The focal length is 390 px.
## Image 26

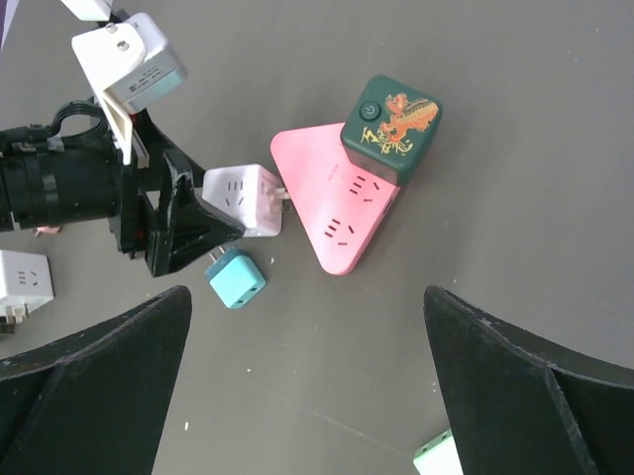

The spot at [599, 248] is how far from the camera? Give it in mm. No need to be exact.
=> In camera coordinates, the spot at [599, 248] has a depth of 287 mm.
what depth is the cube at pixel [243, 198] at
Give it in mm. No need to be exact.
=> The cube at pixel [243, 198] is at a depth of 341 mm.
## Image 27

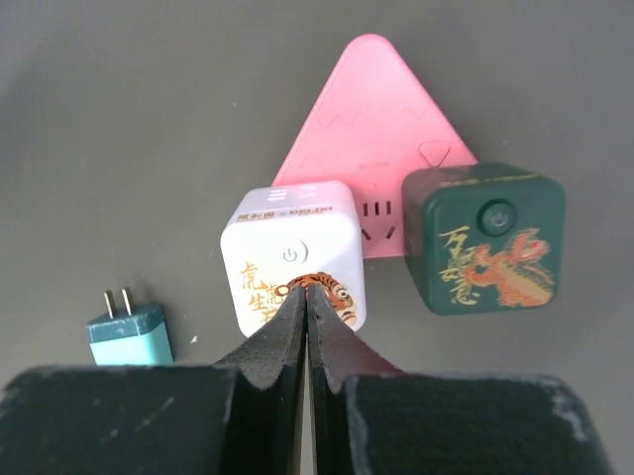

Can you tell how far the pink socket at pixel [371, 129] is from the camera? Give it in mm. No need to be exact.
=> Looking through the camera, the pink socket at pixel [371, 129] is about 194 mm away.
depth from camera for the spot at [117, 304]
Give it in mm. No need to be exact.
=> The z-distance from the camera to the spot at [117, 304] is 263 mm.
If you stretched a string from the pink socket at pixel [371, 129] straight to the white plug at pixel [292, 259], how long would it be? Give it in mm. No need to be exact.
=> The white plug at pixel [292, 259] lies at a distance from the pink socket at pixel [371, 129] of about 83 mm.
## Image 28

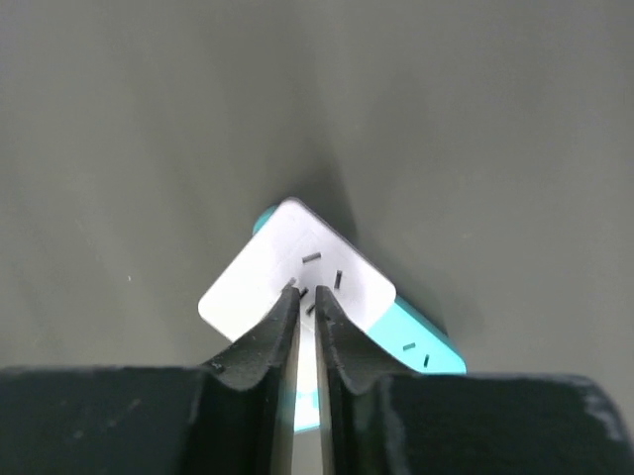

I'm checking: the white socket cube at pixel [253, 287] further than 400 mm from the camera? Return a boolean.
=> false
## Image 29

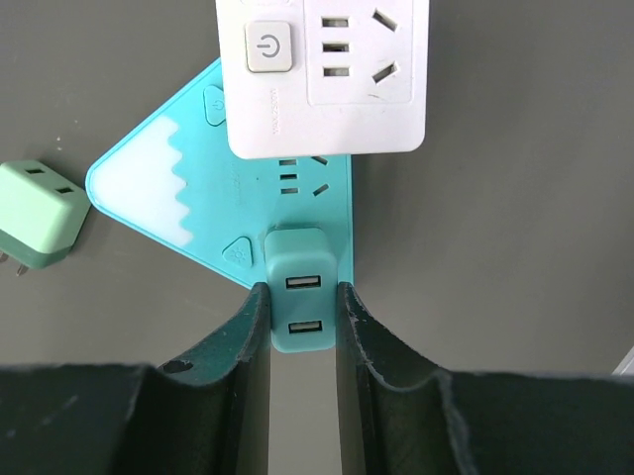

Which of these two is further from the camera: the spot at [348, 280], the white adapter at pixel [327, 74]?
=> Between the spot at [348, 280] and the white adapter at pixel [327, 74], the more distant from the lens is the spot at [348, 280].
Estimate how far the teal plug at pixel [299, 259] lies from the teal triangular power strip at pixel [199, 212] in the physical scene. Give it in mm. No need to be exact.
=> In the real scene, the teal triangular power strip at pixel [199, 212] and the teal plug at pixel [299, 259] are separated by 59 mm, point to point.
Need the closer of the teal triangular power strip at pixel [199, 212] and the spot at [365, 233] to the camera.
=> Comparing the teal triangular power strip at pixel [199, 212] and the spot at [365, 233], the smaller distance from the camera belongs to the teal triangular power strip at pixel [199, 212].
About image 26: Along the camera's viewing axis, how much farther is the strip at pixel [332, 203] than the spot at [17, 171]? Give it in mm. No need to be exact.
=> Taking the spot at [17, 171] as the reference, the strip at pixel [332, 203] is farther away by 103 mm.
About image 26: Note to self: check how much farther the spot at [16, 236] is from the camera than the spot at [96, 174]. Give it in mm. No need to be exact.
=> Relative to the camera, the spot at [16, 236] is deeper than the spot at [96, 174] by 279 mm.
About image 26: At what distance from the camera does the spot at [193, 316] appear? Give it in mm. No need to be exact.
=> The depth of the spot at [193, 316] is 403 mm.
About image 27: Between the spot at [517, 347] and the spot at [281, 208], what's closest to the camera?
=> Of the spot at [517, 347] and the spot at [281, 208], nearest the camera position is the spot at [281, 208].
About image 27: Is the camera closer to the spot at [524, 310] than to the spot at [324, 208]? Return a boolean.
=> false
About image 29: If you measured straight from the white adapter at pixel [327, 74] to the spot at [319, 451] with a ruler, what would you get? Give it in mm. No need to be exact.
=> The actual distance between the white adapter at pixel [327, 74] and the spot at [319, 451] is close to 235 mm.
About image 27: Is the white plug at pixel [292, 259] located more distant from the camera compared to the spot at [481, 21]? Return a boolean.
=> false
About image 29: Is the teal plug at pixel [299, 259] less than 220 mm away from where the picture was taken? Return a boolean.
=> true
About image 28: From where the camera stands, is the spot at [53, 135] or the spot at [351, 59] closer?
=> Comparing how far the spot at [53, 135] and the spot at [351, 59] are from the camera, the nearer is the spot at [351, 59].
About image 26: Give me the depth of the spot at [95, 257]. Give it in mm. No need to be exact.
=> The camera sees the spot at [95, 257] at a depth of 468 mm.
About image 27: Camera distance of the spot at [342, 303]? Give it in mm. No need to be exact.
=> The spot at [342, 303] lies at roughly 161 mm from the camera.
